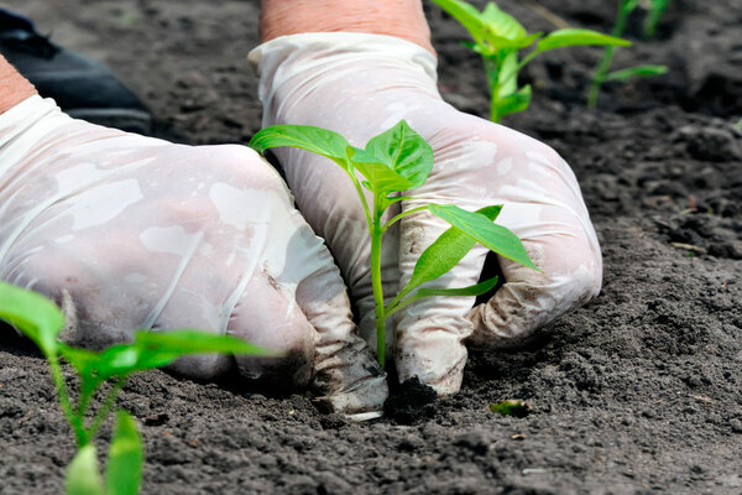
Prompt: What's the camera's distance to the plant stem at pixel (377,291) (centimetres)? Return JSON.
Response: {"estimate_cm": 51.9}

Prompt: What's the camera's distance to the glove cuff at pixel (334,60) (centimetres)? Return JSON.
Response: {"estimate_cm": 64.1}

Prompt: What's the camera's distance to the small seedling sprout at pixel (383,185) (centimetres)? Return JSON.
Response: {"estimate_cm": 49.8}

Prompt: What's the camera's distance to the white latex glove at pixel (458,176) (centimetres)? Return JSON.
Response: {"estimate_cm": 56.1}

Prompt: What's the camera's distance to the spot at pixel (682,416) (centimetres)? Return JSON.
Response: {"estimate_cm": 50.9}

Prompt: What's the camera's distance to the spot at pixel (569,230) (centimetres)? Return JSON.
Response: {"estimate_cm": 55.2}

